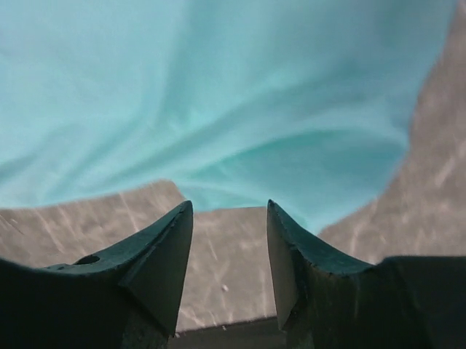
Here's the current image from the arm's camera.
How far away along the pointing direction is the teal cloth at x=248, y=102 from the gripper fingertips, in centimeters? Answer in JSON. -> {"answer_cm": 9.0}
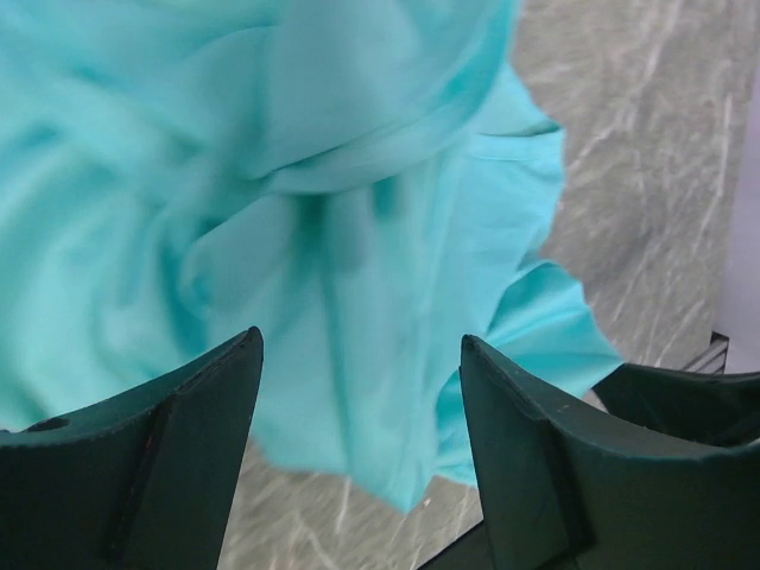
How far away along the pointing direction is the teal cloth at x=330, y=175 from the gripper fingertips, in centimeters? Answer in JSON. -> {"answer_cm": 7.1}
